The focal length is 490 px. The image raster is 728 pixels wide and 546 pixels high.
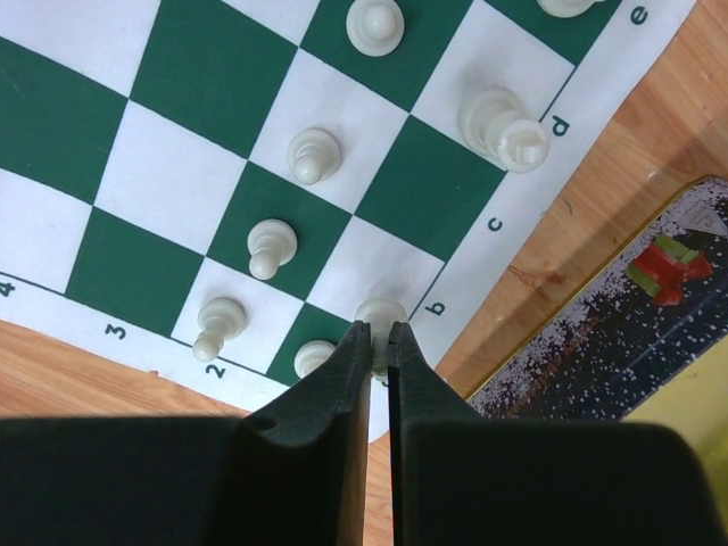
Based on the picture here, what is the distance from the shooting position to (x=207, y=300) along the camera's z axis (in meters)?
0.177

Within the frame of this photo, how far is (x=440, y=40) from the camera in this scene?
0.456 feet

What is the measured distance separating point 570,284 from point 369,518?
123 mm

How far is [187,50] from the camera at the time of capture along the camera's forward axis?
0.460 feet

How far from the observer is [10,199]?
15.9cm

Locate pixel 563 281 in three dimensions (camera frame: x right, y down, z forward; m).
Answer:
(0.074, 0.003, 0.176)

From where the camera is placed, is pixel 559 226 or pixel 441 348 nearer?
pixel 559 226

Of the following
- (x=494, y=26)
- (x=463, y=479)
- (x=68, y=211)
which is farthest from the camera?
(x=68, y=211)

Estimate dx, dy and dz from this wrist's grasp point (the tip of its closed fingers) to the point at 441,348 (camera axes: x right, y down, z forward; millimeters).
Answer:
(24, 10, 38)

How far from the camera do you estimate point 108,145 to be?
0.152 metres

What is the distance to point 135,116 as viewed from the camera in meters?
0.148

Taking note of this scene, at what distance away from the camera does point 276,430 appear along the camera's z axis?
71 millimetres

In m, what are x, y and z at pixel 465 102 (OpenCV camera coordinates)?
(0.031, -0.052, 0.146)

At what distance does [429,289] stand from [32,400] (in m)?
0.157

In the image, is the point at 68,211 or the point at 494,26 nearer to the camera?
the point at 494,26

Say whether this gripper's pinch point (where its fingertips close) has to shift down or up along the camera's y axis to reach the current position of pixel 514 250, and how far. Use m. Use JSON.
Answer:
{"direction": "up", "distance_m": 0.026}

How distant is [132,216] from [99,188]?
1.2 centimetres

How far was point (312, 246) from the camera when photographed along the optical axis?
0.550ft

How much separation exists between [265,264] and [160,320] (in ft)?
0.190

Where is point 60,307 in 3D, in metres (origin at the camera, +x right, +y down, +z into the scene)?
(-0.104, 0.012, 0.177)

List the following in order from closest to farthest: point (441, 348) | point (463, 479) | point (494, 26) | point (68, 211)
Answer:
point (463, 479), point (494, 26), point (68, 211), point (441, 348)

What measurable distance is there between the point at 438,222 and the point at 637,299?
0.227ft

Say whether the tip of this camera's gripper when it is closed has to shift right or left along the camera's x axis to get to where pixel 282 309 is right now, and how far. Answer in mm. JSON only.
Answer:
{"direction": "left", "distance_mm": 35}

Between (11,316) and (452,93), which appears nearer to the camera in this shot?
(452,93)

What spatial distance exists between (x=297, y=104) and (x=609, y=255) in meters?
0.120

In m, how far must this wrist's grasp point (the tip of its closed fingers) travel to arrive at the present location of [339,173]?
0.053

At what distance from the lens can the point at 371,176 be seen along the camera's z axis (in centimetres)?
15.7
